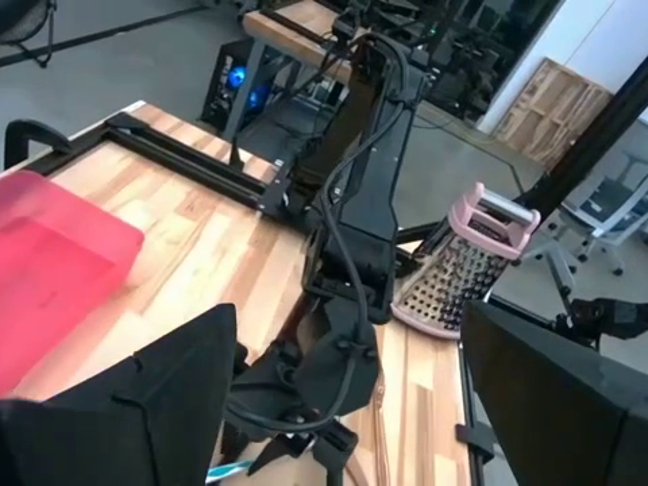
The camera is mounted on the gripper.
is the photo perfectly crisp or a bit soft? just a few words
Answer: a bit soft and grainy
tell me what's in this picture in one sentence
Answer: a black robot arm reaches over a wooden tabletop with a pink-trimmed metal grater and a bright pinkish-red container on it, with a computer and a chair in the background.
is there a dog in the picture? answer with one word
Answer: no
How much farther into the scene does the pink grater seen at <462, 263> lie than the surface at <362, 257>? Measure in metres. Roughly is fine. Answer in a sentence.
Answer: Compared with the surface at <362, 257>, the pink grater seen at <462, 263> is farther from the lens by 0.3 metres.
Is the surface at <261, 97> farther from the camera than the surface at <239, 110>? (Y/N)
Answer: Y.
